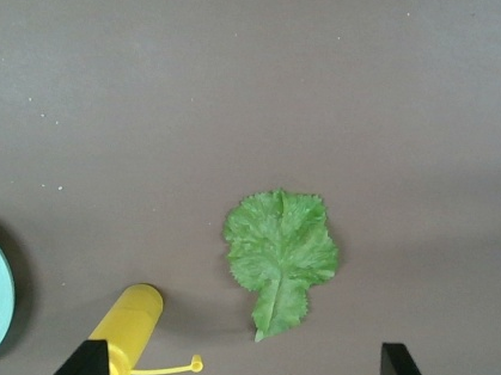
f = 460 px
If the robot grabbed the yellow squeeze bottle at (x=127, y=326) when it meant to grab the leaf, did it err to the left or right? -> left
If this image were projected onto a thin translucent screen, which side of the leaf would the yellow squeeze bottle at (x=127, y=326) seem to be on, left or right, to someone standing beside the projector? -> left
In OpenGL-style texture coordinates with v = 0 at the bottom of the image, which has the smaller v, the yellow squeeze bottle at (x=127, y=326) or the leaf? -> the yellow squeeze bottle
